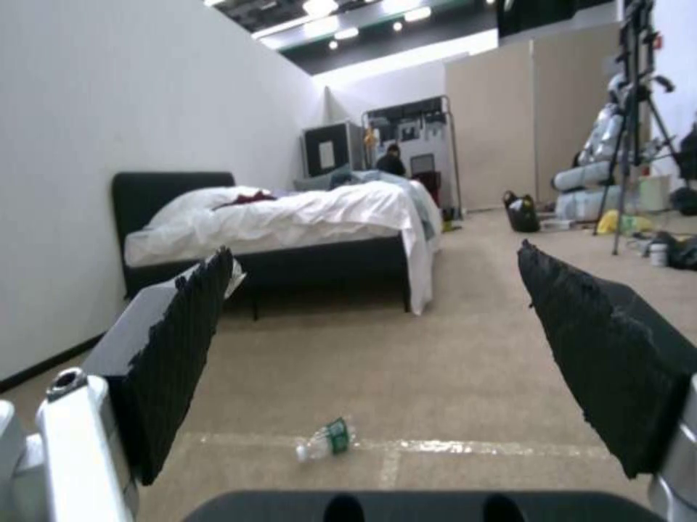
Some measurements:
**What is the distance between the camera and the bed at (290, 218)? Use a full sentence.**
The bed at (290, 218) has a depth from the camera of 209 centimeters.

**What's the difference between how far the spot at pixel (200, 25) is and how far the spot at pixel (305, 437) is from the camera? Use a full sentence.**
The range offset of the spot at pixel (200, 25) beyond the spot at pixel (305, 437) is 248 centimeters.

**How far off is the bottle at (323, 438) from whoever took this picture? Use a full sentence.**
The camera is separated from the bottle at (323, 438) by 99 centimeters.

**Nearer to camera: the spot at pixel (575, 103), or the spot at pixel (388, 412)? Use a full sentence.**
In the comparison between the spot at pixel (575, 103) and the spot at pixel (388, 412), the closer to the camera is the spot at pixel (388, 412).

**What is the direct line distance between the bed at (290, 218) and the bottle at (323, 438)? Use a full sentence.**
The 3D distance between the bed at (290, 218) and the bottle at (323, 438) comes to 126 centimeters.

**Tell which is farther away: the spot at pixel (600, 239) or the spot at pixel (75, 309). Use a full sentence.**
Of the spot at pixel (600, 239) and the spot at pixel (75, 309), the one farther from the camera is the spot at pixel (600, 239).

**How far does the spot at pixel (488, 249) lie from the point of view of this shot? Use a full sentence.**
The spot at pixel (488, 249) sits 305 centimeters from the camera.

